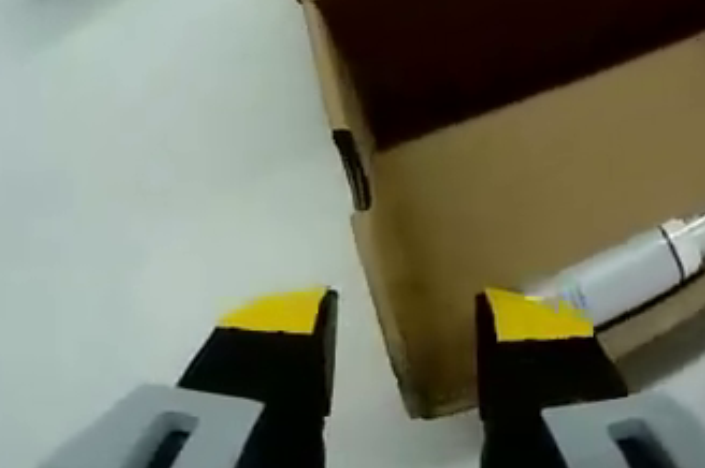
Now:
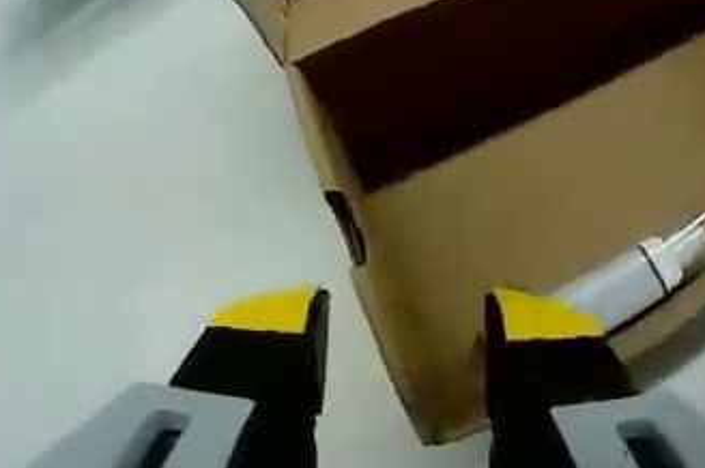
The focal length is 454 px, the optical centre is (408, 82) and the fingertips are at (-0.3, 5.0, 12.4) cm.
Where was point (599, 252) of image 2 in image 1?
[619, 230]
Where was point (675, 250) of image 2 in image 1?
[696, 234]
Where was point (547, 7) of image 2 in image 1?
out of view
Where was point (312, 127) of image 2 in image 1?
[326, 65]
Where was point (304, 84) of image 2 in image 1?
[321, 21]
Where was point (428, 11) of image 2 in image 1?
out of view
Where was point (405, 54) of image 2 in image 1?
[428, 3]
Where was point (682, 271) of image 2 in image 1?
[701, 258]
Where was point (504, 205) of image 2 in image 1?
[521, 174]
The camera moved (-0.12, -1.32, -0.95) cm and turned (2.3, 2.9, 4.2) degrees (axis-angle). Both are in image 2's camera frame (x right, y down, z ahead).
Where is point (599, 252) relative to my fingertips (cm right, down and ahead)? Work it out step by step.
Same point in image 1: (619, 230)
Lens distortion: too large to triangulate
Depth by eye ≈ 19.7 cm
Right of the camera ≈ 9.3 cm
Down from the camera ≈ 8.3 cm
From the fingertips = (right, down, depth) - fingertips = (9.3, 8.3, 19.7) - (-0.3, 5.0, 12.4) = (9.6, 3.3, 7.3) cm
Would the fingertips close on that exact spot? no
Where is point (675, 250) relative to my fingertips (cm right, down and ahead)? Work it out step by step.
Same point in image 1: (696, 234)
Lens distortion: too large to triangulate
Depth by eye ≈ 16.7 cm
Right of the camera ≈ 11.9 cm
Down from the camera ≈ 7.5 cm
From the fingertips = (right, down, depth) - fingertips = (11.9, 7.5, 16.7) - (-0.3, 5.0, 12.4) = (12.2, 2.5, 4.3) cm
Would the fingertips close on that exact spot? no
